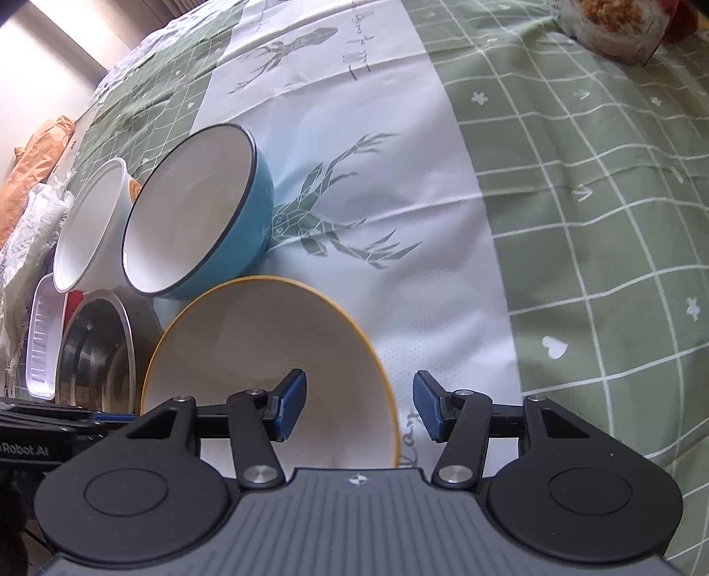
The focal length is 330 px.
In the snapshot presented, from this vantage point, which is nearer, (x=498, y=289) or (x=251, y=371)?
(x=251, y=371)

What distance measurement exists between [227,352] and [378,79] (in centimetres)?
27.4

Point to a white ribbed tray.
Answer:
[41, 336]

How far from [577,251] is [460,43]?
9.76 inches

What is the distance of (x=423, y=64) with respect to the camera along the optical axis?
0.255 metres

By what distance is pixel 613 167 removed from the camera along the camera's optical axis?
6.60 inches

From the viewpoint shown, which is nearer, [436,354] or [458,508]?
[458,508]

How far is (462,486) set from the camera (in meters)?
0.051

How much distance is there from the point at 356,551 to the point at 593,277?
195 mm

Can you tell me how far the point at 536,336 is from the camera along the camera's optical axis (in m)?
0.167

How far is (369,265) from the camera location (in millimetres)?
210

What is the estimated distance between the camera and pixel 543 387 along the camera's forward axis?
0.156 m

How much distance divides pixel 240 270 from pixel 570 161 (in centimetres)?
24.2

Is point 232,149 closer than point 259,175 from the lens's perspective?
No

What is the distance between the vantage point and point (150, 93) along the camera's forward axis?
476mm

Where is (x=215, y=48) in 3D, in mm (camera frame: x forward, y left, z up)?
(442, 266, 466)

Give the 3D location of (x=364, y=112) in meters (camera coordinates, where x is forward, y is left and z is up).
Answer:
(0.255, -0.006, 0.161)

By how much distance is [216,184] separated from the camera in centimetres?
23.4

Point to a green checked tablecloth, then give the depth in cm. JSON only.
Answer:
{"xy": [598, 185], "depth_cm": 17.2}

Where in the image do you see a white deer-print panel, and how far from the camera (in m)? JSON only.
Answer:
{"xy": [336, 230], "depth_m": 0.227}
